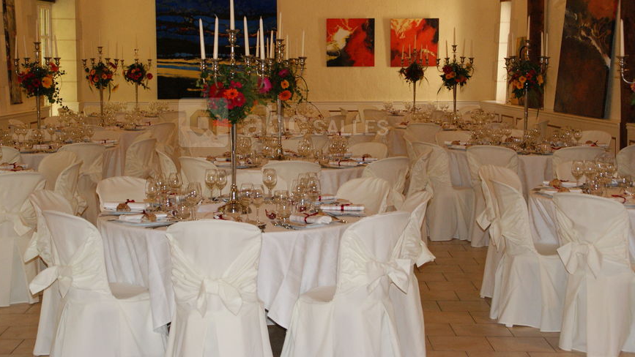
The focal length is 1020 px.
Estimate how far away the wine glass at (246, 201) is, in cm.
538.1
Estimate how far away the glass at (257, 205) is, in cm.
526.5
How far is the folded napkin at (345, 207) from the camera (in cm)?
587.6
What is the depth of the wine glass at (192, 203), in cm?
572.4
